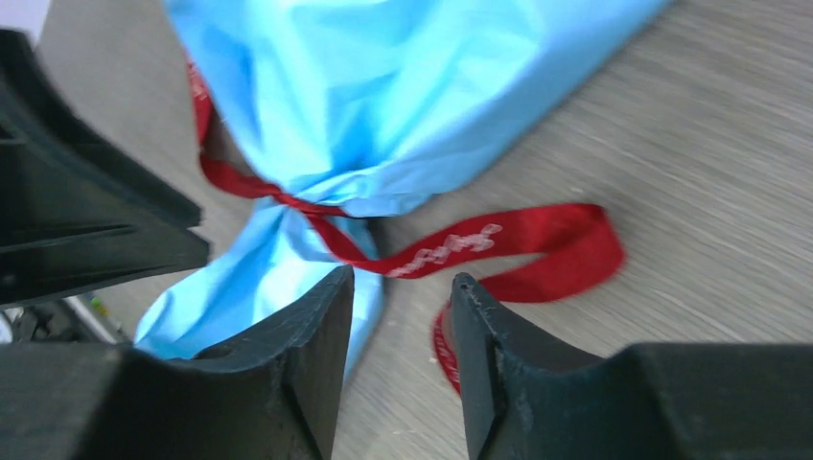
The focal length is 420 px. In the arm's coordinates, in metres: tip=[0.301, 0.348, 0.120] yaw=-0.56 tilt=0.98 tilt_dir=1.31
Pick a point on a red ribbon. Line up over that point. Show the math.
Red ribbon: at (563, 232)
Spot straight below the gripper: (474, 265)
Offset right in the picture ≈ 0.050 m
Offset up in the picture ≈ 0.020 m
Picture right, in the arm's axes = (cos(yaw), sin(yaw)) = (cos(-0.56), sin(-0.56)) = (0.847, -0.531)
Picture up, in the arm's axes = (-sin(yaw), cos(yaw)) = (0.531, 0.847)
Move = offset right × picture right + offset up × picture up = 0.050 × (0.847, -0.531) + 0.020 × (0.531, 0.847) = (0.053, -0.010) m
Target = tip + move = (0.301, 0.348) + (0.053, -0.010) = (0.354, 0.338) m
Length of the move = √(0.053² + (-0.010)²) = 0.054 m
Lined up already (within 0.02 m)? 0.054 ≥ 0.02, so no
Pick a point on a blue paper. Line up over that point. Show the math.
Blue paper: at (380, 93)
Spot straight below the gripper: (474, 265)
Offset right in the picture ≈ -0.029 m
Offset up in the picture ≈ 0.083 m
Picture right, in the arm's axes = (cos(yaw), sin(yaw)) = (cos(-0.56), sin(-0.56)) = (0.847, -0.531)
Picture up, in the arm's axes = (-sin(yaw), cos(yaw)) = (0.531, 0.847)
Move = offset right × picture right + offset up × picture up = -0.029 × (0.847, -0.531) + 0.083 × (0.531, 0.847) = (0.020, 0.086) m
Target = tip + move = (0.301, 0.348) + (0.020, 0.086) = (0.321, 0.434) m
Length of the move = √(0.020² + 0.086²) = 0.088 m
Lined up already (within 0.02 m)? 0.088 ≥ 0.02, so no
